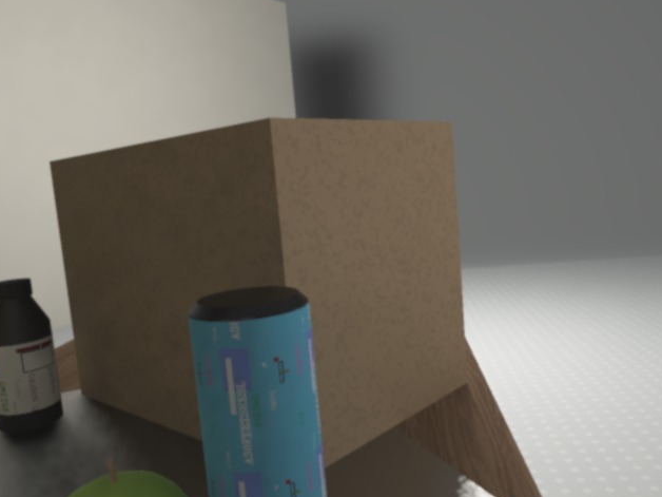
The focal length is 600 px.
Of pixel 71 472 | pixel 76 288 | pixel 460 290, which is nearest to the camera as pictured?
pixel 71 472

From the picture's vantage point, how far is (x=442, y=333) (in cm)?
48.5

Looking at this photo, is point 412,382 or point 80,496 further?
point 412,382

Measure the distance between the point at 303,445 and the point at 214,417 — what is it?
0.039m

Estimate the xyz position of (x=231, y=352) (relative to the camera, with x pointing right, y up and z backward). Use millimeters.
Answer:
(-40, -42, -242)

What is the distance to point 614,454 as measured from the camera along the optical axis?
161.7 cm

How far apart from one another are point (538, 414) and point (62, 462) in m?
1.757

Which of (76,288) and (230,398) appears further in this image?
(76,288)

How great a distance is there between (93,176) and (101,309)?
115mm

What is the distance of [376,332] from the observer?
1.384 feet

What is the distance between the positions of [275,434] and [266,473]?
17 millimetres

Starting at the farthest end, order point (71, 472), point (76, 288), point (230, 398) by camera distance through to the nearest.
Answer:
point (76, 288)
point (71, 472)
point (230, 398)

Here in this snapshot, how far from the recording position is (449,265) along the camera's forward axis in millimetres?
492

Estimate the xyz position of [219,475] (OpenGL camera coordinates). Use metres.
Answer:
(-0.047, -0.096, -0.254)

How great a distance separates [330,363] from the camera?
0.387 m

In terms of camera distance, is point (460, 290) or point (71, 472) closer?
point (71, 472)

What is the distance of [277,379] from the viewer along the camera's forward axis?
0.808 ft

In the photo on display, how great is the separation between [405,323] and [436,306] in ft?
0.144

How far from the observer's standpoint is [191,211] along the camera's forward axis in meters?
0.410

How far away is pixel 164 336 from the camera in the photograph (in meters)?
0.456

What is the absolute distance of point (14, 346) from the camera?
19.00 inches

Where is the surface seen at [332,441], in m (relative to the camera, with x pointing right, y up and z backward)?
(0.001, -0.125, -0.389)
